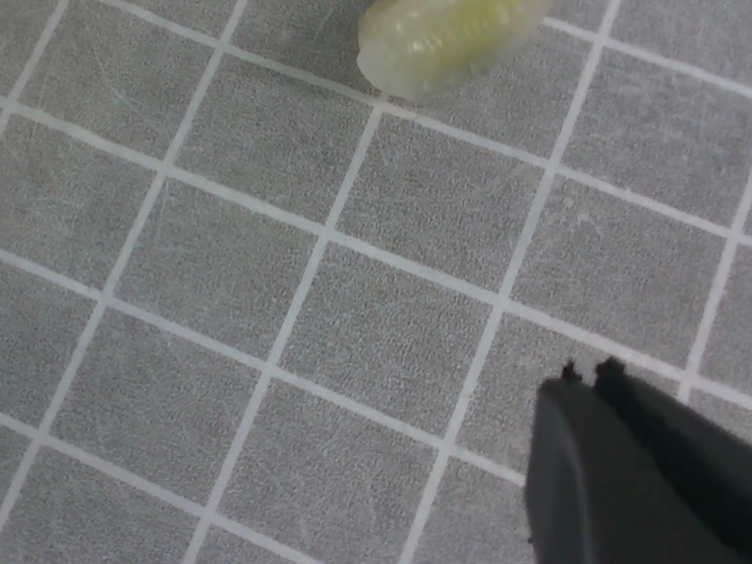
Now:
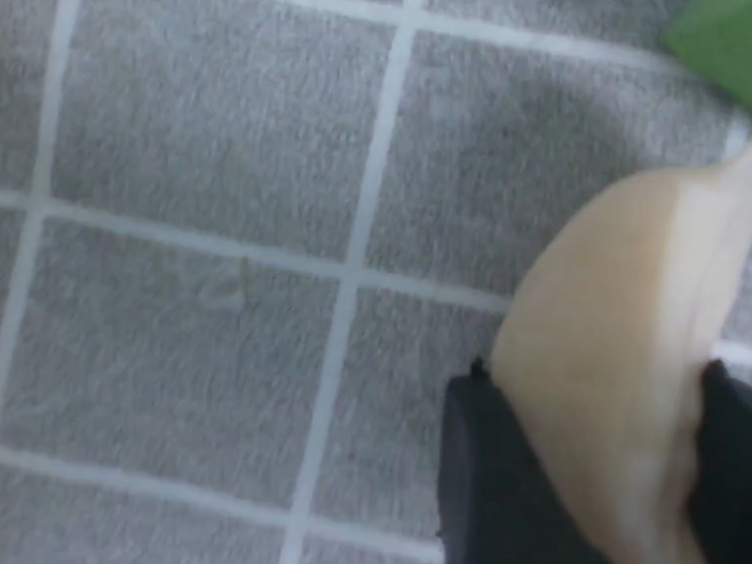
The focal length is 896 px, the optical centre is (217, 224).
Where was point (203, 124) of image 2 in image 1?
out of view
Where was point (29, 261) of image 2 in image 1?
out of view
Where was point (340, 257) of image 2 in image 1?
out of view
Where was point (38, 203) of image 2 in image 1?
out of view
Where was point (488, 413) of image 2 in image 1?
on the gripper
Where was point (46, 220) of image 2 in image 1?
out of view
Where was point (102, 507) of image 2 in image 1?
out of view
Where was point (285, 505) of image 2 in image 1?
out of view
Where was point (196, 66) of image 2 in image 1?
out of view
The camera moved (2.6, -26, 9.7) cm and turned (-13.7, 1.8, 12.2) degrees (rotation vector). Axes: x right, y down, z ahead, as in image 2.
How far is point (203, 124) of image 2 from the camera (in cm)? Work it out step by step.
Same point in image 1: out of view, so can't triangulate
Depth by eye ≈ 13.9 cm
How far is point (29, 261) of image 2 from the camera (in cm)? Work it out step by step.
Same point in image 1: out of view, so can't triangulate
Depth by eye ≈ 14.2 cm
